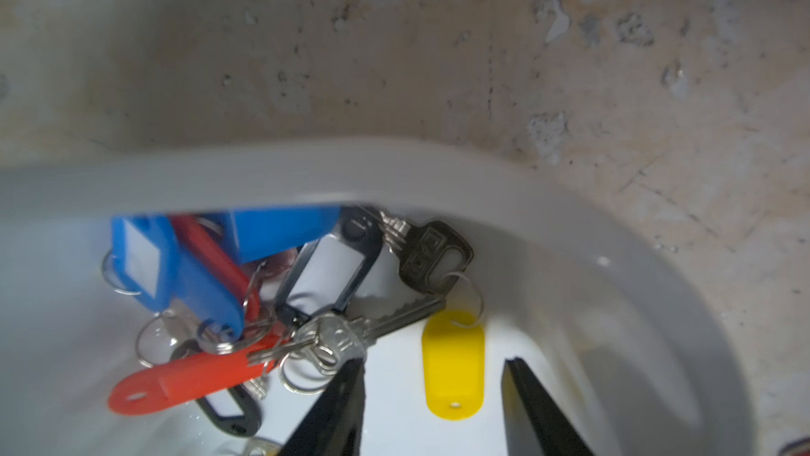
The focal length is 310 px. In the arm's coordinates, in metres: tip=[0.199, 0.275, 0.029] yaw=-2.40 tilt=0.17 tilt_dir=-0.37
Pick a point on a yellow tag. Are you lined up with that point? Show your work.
Yellow tag: at (454, 379)
Going straight down, the gripper lands at: (425, 344)
Error right in the picture: about 0.010 m
Error up in the picture: about -0.012 m
Picture right, in the arm's axes = (cos(yaw), sin(yaw)) = (cos(-2.40), sin(-2.40)) = (-0.737, -0.675)
Picture up, in the arm's axes = (-sin(yaw), cos(yaw)) = (0.675, -0.737)
Move = error right * picture right + error up * picture up = 0.010 * (-0.737, -0.675) + (-0.012) * (0.675, -0.737) = (-0.015, 0.002) m
Target = tip + move = (0.199, 0.275) + (-0.015, 0.002) = (0.184, 0.277) m
Distance to move = sqrt((-0.015)^2 + 0.002^2) = 0.015 m
Lined up (within 0.02 m)? 0.015 < 0.02, so yes
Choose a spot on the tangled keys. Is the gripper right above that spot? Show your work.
Tangled keys: at (332, 336)
Going straight down, the gripper lands at: (425, 344)
Error right in the picture: about -0.034 m
Error up in the picture: about 0.000 m
Picture right, in the arm's axes = (cos(yaw), sin(yaw)) = (cos(-2.40), sin(-2.40)) = (-0.737, -0.675)
Picture up, in the arm's axes = (-sin(yaw), cos(yaw)) = (0.675, -0.737)
Move = error right * picture right + error up * picture up = -0.034 * (-0.737, -0.675) + 0.000 * (0.675, -0.737) = (0.025, 0.023) m
Target = tip + move = (0.199, 0.275) + (0.025, 0.023) = (0.224, 0.298) m
Distance to move = sqrt(0.025^2 + 0.023^2) = 0.034 m
Lined up (within 0.02 m)? 0.034 >= 0.02, so no
